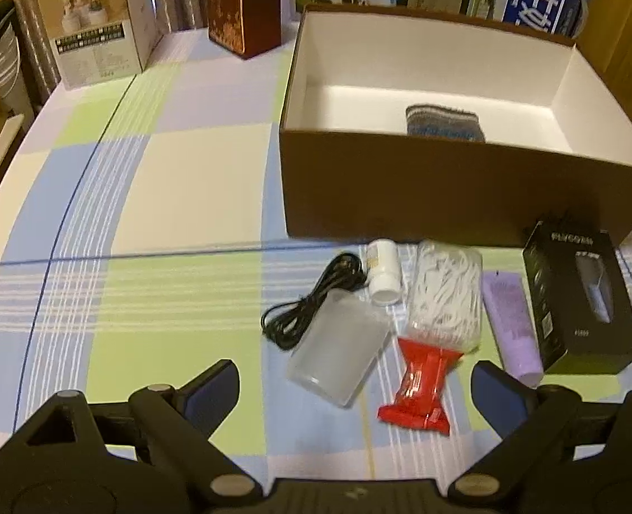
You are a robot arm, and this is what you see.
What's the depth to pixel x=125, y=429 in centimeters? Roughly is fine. 9
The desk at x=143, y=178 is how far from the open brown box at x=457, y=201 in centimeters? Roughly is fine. 31
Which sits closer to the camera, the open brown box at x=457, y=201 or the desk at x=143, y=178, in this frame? open brown box
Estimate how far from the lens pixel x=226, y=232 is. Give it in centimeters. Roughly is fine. 38
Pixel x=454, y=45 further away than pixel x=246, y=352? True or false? True
